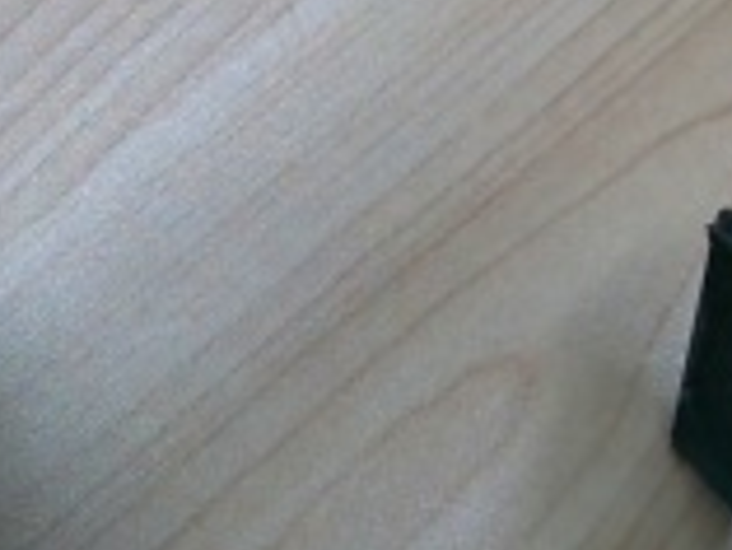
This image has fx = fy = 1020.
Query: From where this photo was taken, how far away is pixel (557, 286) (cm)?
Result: 11.1 centimeters.
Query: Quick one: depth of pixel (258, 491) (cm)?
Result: 9.7 centimeters.
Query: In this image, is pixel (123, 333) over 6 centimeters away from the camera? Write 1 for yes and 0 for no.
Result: 1
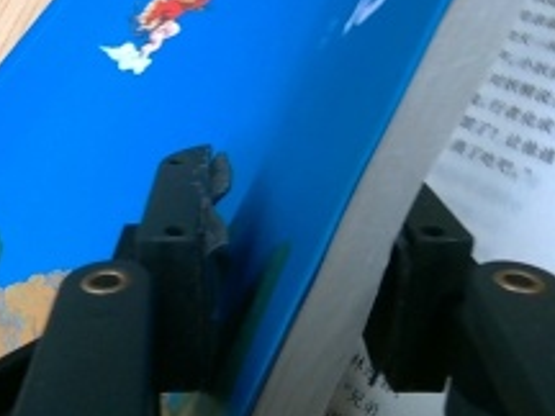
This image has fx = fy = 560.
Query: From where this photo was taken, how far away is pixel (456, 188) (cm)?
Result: 14.3 centimeters.
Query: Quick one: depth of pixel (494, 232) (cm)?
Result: 13.4 centimeters.
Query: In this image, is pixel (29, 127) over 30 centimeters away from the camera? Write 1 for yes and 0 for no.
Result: 0
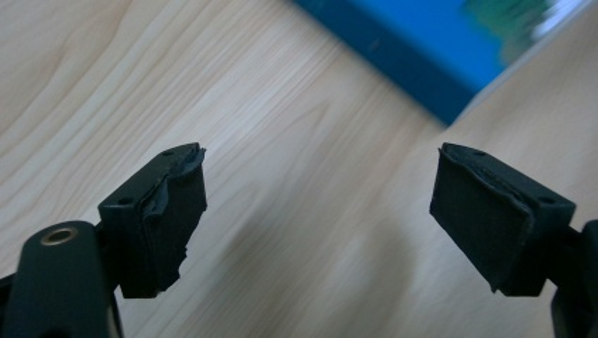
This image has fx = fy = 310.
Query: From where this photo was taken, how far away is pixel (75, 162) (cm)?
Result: 13.0 centimeters.
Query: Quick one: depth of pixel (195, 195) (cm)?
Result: 9.5 centimeters.
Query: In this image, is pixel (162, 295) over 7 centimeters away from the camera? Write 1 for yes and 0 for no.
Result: 1
